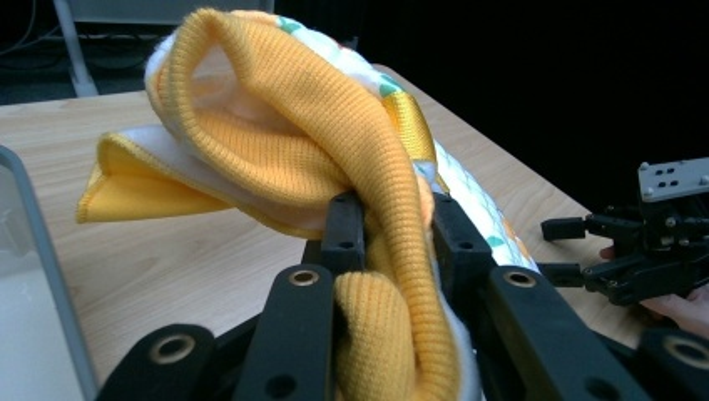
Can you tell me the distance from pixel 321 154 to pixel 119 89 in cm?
169.2

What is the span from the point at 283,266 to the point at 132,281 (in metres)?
0.106

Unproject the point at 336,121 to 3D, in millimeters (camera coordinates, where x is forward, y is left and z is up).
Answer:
(94, 5, 21)

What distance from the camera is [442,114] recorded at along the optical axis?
55.3cm

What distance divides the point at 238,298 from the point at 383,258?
208 mm

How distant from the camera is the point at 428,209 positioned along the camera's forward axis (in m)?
0.092

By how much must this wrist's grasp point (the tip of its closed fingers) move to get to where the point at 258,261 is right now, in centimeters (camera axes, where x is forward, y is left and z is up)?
(17.7, 8.7, -4.1)

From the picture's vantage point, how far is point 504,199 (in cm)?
43.2

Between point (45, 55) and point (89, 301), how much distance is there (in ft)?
5.900

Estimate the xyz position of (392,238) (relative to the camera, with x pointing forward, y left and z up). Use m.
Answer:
(0.084, -0.009, -0.009)

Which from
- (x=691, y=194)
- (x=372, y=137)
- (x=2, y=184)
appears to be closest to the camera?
(x=372, y=137)

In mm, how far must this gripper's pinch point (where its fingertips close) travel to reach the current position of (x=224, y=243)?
216

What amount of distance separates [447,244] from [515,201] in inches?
15.69

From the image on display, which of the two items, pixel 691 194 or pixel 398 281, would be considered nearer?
pixel 398 281

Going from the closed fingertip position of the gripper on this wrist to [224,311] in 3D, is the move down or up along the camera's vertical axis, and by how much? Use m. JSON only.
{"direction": "down", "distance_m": 0.070}

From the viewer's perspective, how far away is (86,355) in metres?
0.138

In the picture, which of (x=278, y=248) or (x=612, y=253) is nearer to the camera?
(x=278, y=248)

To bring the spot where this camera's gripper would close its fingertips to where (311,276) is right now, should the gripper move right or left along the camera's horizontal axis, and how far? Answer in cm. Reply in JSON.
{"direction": "left", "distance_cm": 1.8}

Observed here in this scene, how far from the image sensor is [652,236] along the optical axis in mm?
295

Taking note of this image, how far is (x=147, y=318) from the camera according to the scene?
0.781 feet

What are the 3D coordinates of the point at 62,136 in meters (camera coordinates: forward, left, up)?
(0.335, 0.272, 0.060)

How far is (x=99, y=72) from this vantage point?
1.482 meters

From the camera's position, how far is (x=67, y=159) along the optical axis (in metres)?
0.316

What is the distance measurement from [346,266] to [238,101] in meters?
0.053

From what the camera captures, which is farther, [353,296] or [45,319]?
[45,319]

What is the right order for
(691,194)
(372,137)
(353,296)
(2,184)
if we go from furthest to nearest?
1. (691,194)
2. (2,184)
3. (372,137)
4. (353,296)

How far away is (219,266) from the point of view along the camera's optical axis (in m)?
0.279
